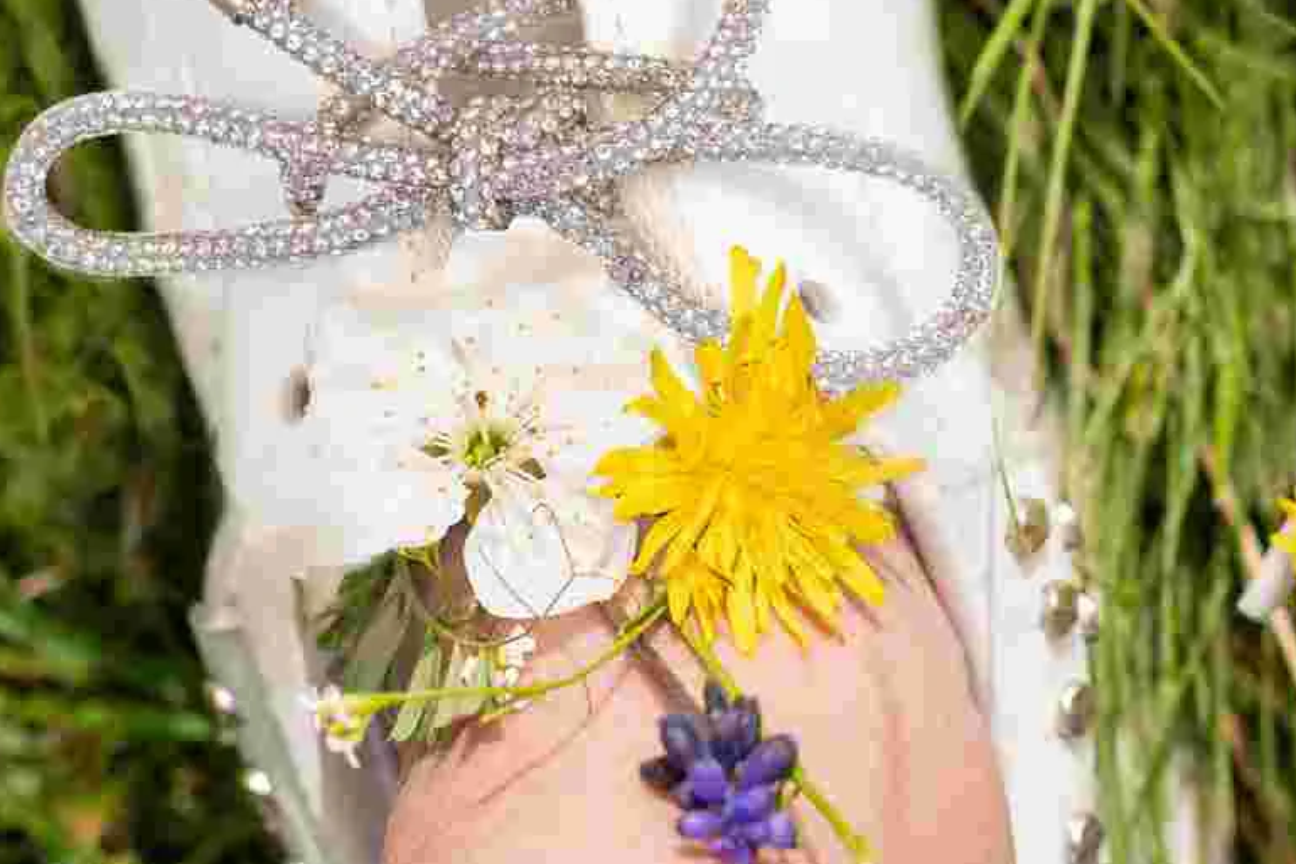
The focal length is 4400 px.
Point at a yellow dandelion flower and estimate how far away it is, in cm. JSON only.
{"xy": [755, 475], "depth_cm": 43.7}
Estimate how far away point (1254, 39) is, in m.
0.51
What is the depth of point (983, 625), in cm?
46.7
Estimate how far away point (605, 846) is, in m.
0.43
